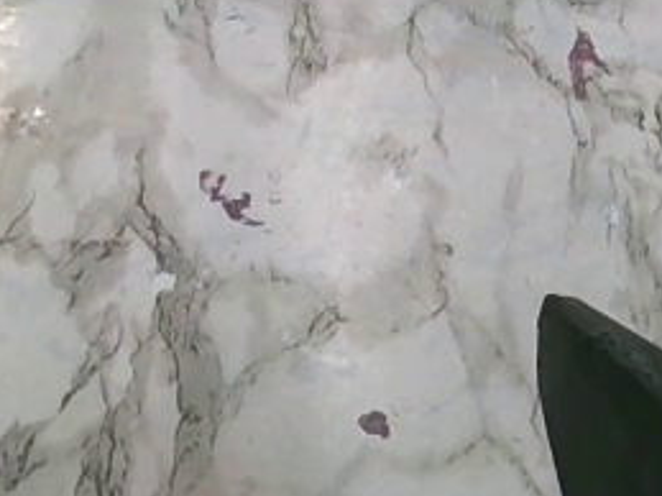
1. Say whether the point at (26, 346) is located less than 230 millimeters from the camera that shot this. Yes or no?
No.
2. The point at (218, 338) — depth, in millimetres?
303 millimeters.
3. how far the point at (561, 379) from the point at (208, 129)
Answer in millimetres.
207 millimeters.
